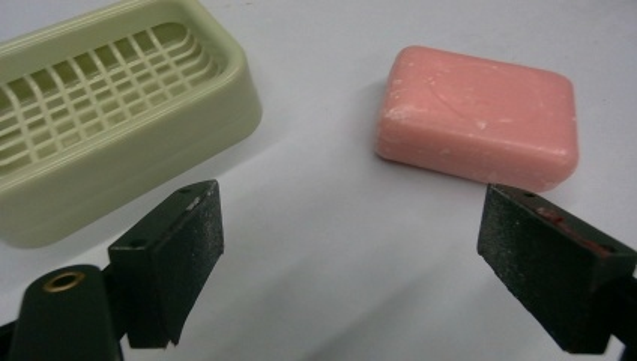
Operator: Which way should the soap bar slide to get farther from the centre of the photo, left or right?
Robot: right
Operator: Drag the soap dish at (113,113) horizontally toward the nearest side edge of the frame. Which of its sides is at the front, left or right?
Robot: left
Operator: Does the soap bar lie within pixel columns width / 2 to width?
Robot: yes
